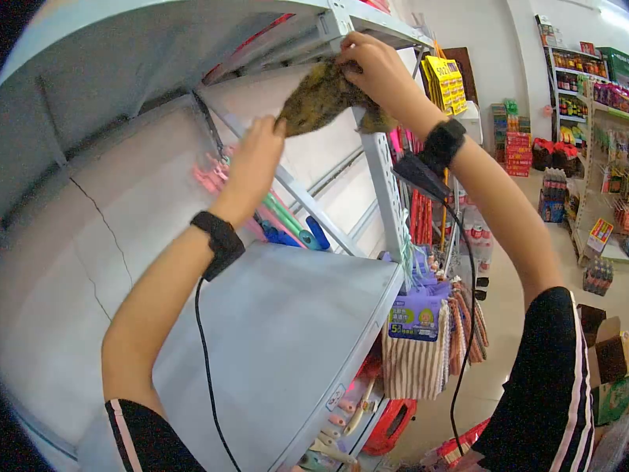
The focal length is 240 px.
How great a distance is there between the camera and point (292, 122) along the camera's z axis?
13.42 inches

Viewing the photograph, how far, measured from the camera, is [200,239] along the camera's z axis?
0.773 ft

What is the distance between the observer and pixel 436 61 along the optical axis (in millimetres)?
859

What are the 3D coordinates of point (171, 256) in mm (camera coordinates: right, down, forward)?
(-151, 22, 221)

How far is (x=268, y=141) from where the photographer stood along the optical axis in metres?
0.283

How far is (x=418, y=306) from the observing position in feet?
1.554

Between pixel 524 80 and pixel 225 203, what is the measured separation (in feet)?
14.392

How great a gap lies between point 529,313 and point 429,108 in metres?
0.247

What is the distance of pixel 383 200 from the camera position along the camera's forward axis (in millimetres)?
412

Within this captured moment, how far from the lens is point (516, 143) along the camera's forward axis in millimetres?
2445

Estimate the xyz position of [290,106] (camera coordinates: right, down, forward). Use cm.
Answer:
(-4.0, -19.6, 32.8)

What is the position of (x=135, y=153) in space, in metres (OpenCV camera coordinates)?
(-0.544, -0.240, 0.545)

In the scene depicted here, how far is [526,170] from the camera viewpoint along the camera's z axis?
98.15 inches

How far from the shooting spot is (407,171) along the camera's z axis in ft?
0.800
